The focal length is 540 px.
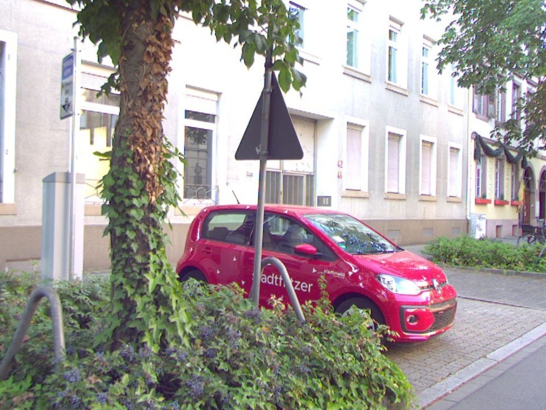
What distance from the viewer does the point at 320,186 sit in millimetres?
15614

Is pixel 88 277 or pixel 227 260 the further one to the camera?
pixel 88 277

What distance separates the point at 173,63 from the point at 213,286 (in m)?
3.94

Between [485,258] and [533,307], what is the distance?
4.99 m

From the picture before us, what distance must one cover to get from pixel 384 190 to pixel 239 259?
11.7 m

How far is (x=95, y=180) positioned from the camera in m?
9.85

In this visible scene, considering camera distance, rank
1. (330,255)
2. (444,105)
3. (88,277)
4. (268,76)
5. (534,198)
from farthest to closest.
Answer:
(534,198)
(444,105)
(88,277)
(330,255)
(268,76)

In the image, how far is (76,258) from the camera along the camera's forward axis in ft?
29.8

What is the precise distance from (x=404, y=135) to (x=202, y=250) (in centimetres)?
1311

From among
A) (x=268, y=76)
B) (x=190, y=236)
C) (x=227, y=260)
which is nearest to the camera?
(x=268, y=76)

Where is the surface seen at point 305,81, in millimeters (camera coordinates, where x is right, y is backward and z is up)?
(193, -3245, 711)

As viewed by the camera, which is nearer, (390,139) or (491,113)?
(390,139)

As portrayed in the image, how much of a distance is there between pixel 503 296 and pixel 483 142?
16.3 metres

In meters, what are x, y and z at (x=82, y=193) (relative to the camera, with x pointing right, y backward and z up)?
(-12.47, -34.39, 0.70)

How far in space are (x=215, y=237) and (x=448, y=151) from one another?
53.4 feet

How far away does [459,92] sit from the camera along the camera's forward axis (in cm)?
2251

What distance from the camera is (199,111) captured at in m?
13.6

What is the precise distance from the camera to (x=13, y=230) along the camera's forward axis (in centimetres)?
827

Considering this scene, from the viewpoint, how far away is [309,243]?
5.85m

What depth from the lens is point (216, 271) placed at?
6.78m

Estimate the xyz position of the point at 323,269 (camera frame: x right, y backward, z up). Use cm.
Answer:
(54, -584, -67)

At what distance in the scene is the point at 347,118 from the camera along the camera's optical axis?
15.7m

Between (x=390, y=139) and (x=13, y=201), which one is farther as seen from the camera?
(x=390, y=139)
